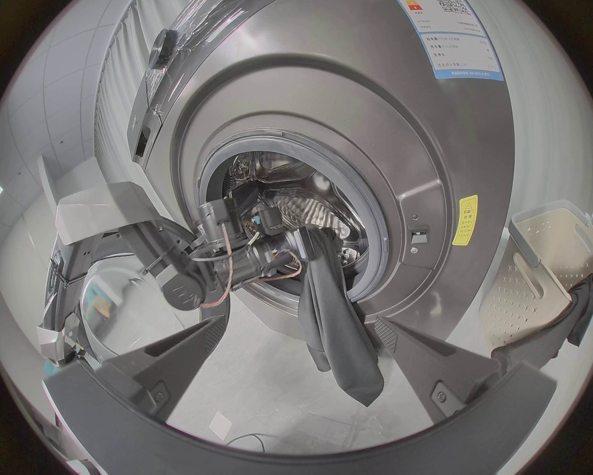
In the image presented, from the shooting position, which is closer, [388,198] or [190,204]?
[388,198]

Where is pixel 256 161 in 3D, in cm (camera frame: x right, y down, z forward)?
(-14.1, -26.3, 52.0)

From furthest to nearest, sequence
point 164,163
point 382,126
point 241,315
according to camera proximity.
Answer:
1. point 241,315
2. point 164,163
3. point 382,126

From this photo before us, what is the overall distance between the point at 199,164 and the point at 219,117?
90 millimetres

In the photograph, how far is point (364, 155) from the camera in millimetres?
125

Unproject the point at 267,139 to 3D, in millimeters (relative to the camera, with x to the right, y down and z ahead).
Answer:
(-30, -99, 146)

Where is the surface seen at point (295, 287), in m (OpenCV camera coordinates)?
(-0.004, 0.116, 0.359)

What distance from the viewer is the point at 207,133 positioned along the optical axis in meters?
0.17

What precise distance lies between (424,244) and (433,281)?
6.4 centimetres

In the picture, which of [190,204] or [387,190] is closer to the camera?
[387,190]

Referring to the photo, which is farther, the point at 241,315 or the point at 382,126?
the point at 241,315

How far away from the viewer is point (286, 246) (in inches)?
9.66

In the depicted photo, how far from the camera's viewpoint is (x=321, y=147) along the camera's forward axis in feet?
0.44

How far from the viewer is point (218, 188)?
10.40 inches

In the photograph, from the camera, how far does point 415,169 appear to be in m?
0.11

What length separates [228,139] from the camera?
0.16 m

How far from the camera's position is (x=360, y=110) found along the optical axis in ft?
0.33

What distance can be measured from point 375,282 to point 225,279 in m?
0.21

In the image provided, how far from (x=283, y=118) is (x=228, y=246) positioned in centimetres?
16.0

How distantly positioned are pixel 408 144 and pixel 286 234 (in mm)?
194

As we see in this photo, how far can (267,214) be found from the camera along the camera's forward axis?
24.1cm

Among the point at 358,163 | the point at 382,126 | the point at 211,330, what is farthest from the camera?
the point at 358,163

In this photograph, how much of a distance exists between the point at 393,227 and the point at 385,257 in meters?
0.04
